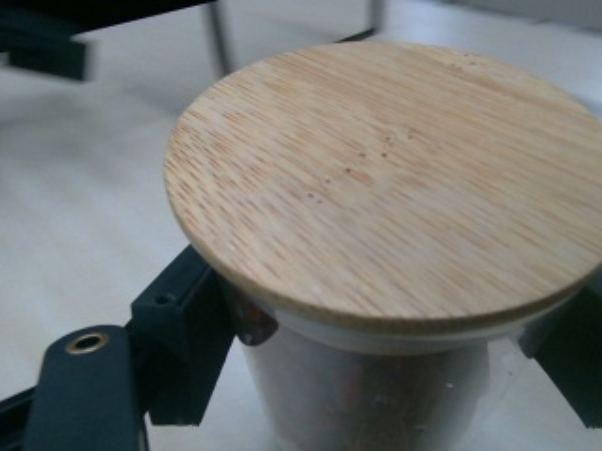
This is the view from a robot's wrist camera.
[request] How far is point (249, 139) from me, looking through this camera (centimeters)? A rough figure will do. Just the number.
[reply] 7
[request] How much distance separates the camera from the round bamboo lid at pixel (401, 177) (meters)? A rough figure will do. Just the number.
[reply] 0.07
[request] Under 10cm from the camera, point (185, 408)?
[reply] Yes.
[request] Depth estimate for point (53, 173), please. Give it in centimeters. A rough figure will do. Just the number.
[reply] 32
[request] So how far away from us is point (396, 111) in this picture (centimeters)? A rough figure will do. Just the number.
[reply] 8
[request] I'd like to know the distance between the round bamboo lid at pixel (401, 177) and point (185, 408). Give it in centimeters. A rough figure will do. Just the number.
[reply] 6
